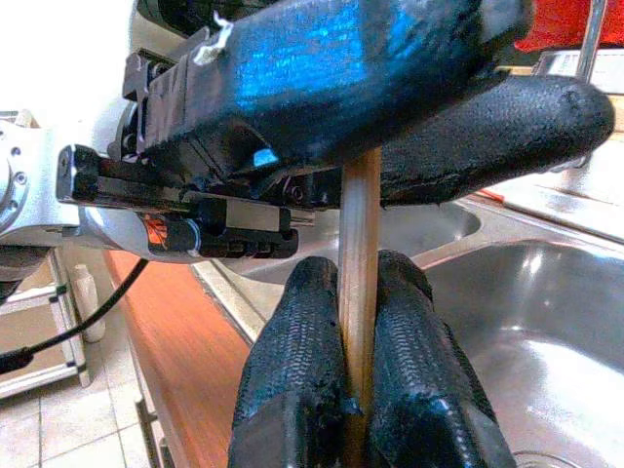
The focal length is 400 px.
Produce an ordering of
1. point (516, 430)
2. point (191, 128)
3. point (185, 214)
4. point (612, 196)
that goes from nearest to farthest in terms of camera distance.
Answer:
point (191, 128) < point (185, 214) < point (516, 430) < point (612, 196)

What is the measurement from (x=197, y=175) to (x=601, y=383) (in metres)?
0.527

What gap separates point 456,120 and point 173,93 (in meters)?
0.060

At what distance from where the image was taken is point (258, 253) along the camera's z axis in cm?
13.3

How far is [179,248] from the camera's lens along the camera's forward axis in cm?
11.7

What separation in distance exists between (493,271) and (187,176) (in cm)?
44.9

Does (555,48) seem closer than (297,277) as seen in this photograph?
No

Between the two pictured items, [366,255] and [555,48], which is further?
[555,48]

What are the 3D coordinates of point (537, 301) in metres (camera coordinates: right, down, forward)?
(0.275, 0.086, 0.476)

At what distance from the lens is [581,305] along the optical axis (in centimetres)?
45.2

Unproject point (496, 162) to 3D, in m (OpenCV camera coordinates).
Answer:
(0.041, -0.015, 0.086)

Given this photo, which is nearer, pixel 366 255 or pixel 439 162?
pixel 366 255

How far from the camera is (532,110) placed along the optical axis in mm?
80

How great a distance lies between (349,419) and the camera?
0.214 feet

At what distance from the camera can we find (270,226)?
13.2 centimetres

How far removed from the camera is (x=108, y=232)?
155mm

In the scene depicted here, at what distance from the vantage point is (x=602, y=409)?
41.7 cm

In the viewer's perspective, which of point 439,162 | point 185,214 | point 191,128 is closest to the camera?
point 191,128

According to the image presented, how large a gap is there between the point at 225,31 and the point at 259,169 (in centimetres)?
2.3

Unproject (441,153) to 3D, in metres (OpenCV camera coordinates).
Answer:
(0.030, -0.018, 0.089)

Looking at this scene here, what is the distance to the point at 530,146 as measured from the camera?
83 mm

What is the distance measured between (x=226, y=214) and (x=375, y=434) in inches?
2.93

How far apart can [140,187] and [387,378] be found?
0.072 metres
